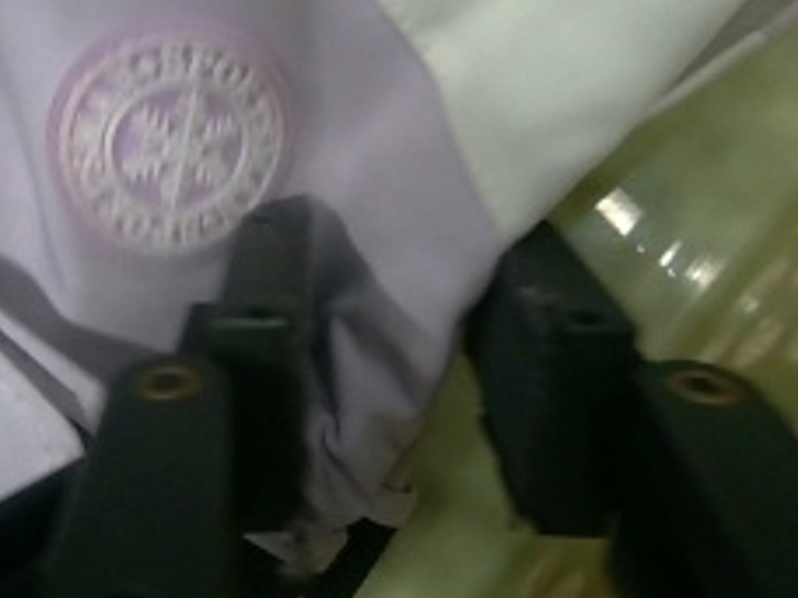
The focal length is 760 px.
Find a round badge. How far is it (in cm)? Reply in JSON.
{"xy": [169, 138], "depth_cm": 8.5}
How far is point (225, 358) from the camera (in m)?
0.074
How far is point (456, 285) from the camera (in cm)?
8.2
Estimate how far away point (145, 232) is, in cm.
8.4
